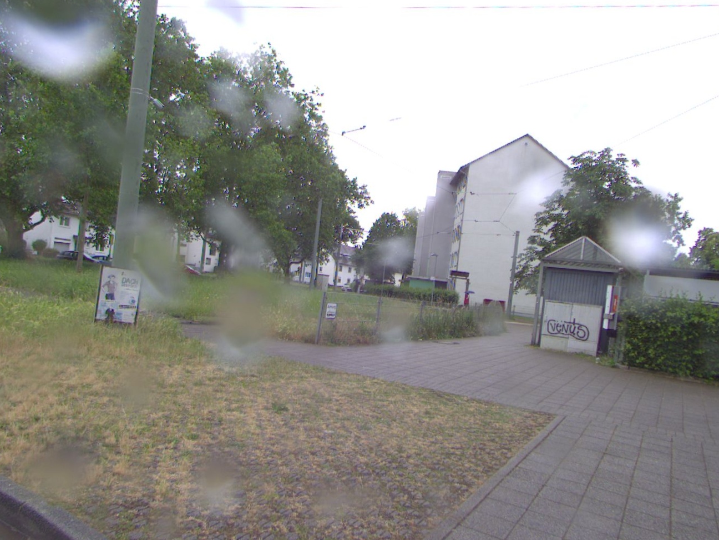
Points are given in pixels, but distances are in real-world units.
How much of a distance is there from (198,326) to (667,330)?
10651 millimetres

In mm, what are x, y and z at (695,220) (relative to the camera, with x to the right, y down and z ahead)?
(40235, -5595, 66004)

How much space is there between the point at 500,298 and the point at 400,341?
42327 millimetres

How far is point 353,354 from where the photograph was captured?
35.6 ft

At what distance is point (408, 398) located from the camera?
7234mm

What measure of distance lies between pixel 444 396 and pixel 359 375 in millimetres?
1500

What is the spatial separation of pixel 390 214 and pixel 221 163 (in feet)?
134

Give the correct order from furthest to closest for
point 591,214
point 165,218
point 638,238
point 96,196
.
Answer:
point 165,218 > point 591,214 > point 638,238 > point 96,196

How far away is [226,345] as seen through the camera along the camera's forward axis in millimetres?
9860

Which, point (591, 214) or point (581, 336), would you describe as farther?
point (591, 214)

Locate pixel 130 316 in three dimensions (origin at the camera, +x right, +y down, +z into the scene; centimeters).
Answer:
(-387, 76, 919)

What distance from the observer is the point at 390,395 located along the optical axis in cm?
722

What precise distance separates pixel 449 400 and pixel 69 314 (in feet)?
20.5

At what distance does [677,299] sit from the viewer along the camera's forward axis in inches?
501

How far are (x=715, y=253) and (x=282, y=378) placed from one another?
79975mm

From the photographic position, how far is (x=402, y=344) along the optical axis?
13759 mm

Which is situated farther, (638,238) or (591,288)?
(638,238)

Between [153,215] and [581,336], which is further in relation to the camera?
[153,215]

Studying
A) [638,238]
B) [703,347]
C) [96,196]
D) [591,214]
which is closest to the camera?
[703,347]

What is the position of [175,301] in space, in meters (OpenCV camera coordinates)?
(-5.57, 0.91, 16.52)

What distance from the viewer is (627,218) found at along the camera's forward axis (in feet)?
119

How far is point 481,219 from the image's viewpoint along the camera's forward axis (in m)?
55.0

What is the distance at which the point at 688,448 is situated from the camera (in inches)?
238
